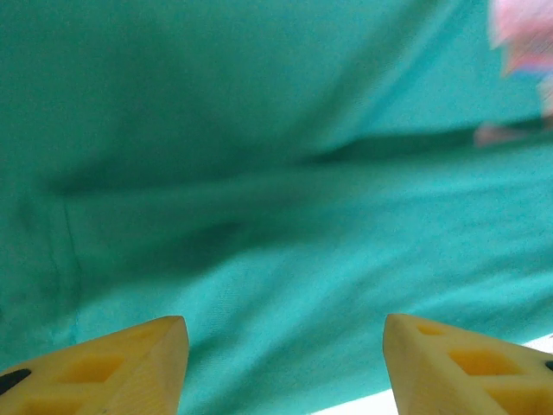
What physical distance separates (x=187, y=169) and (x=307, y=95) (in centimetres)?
5.0

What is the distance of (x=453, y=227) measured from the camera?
14.0 centimetres

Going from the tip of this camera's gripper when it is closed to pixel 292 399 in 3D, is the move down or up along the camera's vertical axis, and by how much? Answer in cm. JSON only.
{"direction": "down", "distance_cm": 4.4}

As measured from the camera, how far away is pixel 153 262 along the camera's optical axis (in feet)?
0.389

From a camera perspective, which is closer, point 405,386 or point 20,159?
point 405,386

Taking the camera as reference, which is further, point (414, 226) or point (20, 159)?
point (414, 226)

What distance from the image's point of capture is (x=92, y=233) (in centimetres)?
11.3

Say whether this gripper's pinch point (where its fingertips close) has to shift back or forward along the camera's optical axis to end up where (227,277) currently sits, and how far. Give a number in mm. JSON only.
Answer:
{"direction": "forward", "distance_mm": 30}

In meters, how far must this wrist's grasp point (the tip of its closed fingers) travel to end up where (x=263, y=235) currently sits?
0.040

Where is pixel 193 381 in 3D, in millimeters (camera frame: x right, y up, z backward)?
(-33, -66, -127)

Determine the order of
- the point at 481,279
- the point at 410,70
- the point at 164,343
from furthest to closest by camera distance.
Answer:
the point at 481,279, the point at 410,70, the point at 164,343

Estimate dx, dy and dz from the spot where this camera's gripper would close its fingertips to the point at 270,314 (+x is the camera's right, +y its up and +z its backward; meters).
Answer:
(-0.005, -0.006, -0.035)

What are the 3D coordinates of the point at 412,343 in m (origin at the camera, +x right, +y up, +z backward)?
(0.030, -0.030, -0.074)

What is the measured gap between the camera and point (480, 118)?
135mm

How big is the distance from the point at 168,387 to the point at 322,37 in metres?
0.117

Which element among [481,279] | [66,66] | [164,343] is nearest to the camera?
[164,343]

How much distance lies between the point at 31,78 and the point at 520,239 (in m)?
0.196

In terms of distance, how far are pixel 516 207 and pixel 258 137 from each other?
116 millimetres

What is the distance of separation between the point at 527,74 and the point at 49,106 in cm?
17.7

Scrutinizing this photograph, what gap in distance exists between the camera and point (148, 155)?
0.113 metres

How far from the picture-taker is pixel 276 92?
118 millimetres

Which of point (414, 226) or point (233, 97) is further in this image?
point (414, 226)

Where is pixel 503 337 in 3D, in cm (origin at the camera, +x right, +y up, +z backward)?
(10.2, -5.9, -15.2)

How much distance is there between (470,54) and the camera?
0.129 m

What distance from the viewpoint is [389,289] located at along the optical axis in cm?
13.8

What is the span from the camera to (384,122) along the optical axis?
127mm
